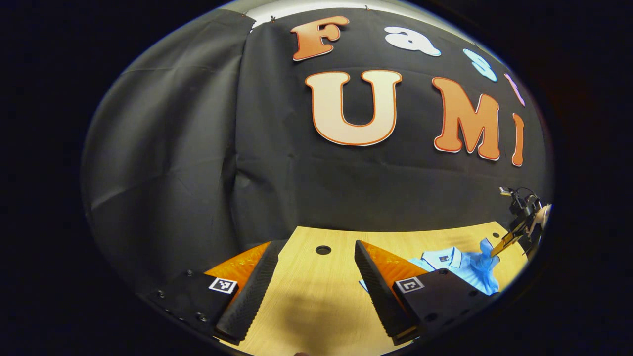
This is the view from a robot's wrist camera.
Q1. Is the spot at [270, 87] farther from the camera than the spot at [436, 117], or is it the other way around?
A1. Looks like the spot at [270, 87].

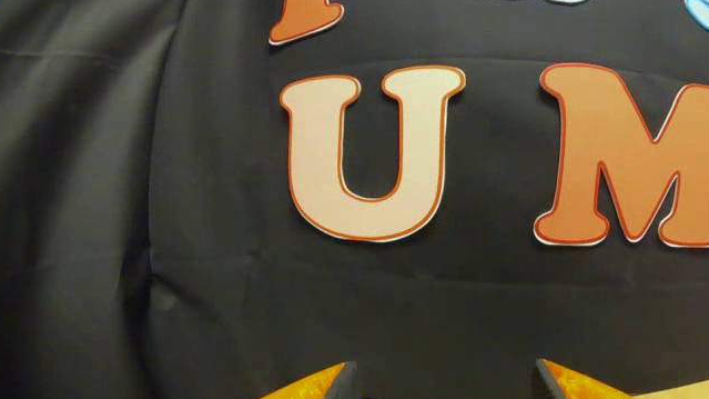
Q2. Is the spot at [208, 207] farther from the camera than the spot at [398, 43], or is it the other way around?
A2. Looks like the spot at [208, 207].

